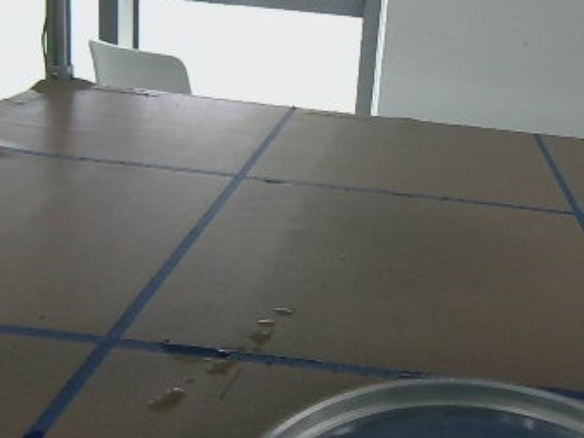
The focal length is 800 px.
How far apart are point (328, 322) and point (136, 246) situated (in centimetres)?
20.9

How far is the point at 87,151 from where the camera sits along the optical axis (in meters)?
1.00

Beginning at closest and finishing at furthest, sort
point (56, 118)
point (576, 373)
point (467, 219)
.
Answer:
point (576, 373), point (467, 219), point (56, 118)

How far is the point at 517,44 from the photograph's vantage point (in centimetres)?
233.9

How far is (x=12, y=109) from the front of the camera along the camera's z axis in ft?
3.78

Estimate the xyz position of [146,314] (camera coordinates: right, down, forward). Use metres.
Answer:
(-0.107, 0.071, 0.624)

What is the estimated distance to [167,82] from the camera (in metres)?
2.11

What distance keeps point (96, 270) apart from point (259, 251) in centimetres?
14.3

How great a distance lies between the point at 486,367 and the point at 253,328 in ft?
0.57

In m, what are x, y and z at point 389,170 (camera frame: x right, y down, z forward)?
(0.124, -0.062, 1.020)

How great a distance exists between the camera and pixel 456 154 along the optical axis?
3.668ft

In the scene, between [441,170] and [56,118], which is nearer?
[441,170]

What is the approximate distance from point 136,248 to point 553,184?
0.56 metres

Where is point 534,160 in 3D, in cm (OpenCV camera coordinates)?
(34.7, -8.4, 112.0)

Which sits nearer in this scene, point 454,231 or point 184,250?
point 184,250

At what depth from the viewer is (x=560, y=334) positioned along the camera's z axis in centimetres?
62.7

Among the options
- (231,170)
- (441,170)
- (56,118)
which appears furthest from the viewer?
(56,118)

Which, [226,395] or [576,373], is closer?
[226,395]

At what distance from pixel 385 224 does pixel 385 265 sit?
0.11 metres

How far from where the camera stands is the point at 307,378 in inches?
21.72

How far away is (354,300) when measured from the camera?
0.66 m

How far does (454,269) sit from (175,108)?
0.64 metres

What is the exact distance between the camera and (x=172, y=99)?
1298 mm
